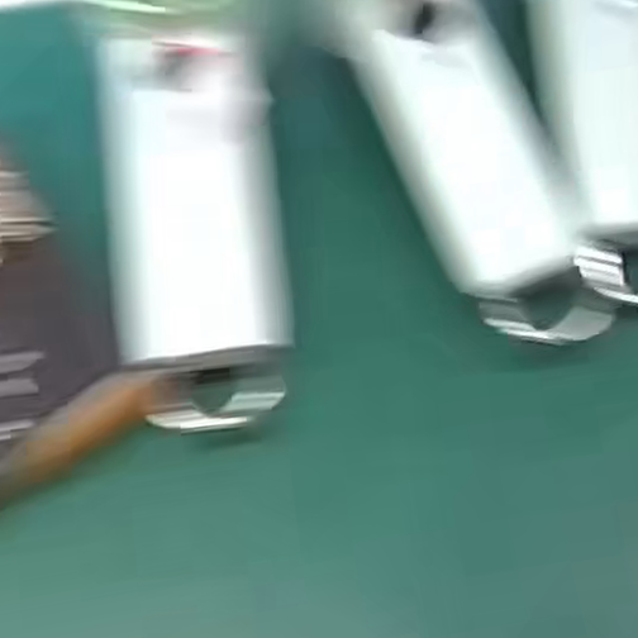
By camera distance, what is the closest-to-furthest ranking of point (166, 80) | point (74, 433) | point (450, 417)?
point (74, 433), point (166, 80), point (450, 417)

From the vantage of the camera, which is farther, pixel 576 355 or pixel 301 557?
pixel 301 557

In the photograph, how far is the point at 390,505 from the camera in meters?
0.533

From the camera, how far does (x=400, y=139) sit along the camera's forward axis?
1.060 feet

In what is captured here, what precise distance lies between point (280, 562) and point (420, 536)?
83 millimetres

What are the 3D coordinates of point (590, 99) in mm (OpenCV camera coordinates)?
(97, -78, 330)

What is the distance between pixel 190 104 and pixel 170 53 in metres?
0.018

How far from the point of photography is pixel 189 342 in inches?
12.01

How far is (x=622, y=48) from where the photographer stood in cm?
32.8

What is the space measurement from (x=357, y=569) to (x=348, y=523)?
25 mm

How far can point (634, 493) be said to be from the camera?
43.2cm

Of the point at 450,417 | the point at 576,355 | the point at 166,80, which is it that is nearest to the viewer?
the point at 166,80

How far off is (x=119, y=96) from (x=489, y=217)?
0.129 meters

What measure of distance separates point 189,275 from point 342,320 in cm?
23.0

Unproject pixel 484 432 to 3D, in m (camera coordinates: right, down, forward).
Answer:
(0.087, 0.060, 0.497)

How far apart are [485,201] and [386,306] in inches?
8.62

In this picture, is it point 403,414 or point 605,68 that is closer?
point 605,68

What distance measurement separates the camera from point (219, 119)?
32.2cm

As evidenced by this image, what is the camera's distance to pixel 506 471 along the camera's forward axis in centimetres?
49.1

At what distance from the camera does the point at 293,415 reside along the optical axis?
1.819ft

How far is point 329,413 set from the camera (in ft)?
1.812

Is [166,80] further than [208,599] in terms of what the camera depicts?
No

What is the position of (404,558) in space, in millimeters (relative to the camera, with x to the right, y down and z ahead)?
(48, 132, 529)
